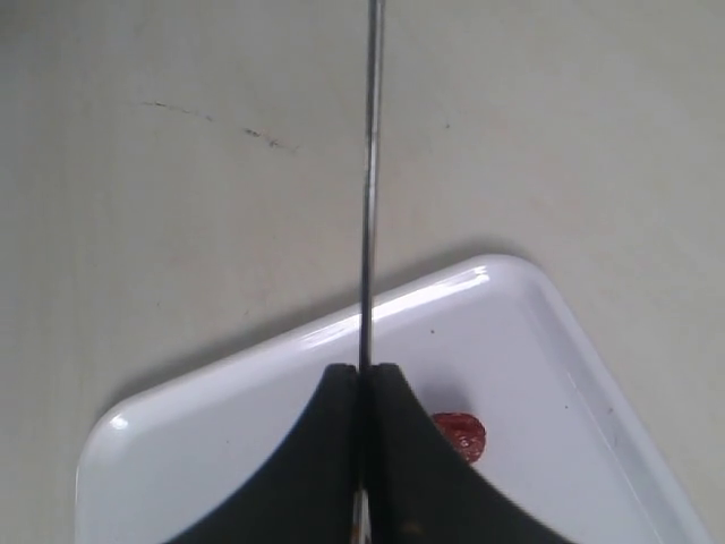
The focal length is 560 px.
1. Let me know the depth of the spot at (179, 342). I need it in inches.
I'd say 13.0 inches.
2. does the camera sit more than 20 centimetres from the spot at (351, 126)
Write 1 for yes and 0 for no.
1
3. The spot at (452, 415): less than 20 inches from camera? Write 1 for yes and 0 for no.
1
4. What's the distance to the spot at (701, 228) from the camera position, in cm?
Around 27.8 centimetres.
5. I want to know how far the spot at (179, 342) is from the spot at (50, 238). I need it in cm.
Roughly 16.7 centimetres in a straight line.
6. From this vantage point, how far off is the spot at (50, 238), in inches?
That's 16.6 inches.
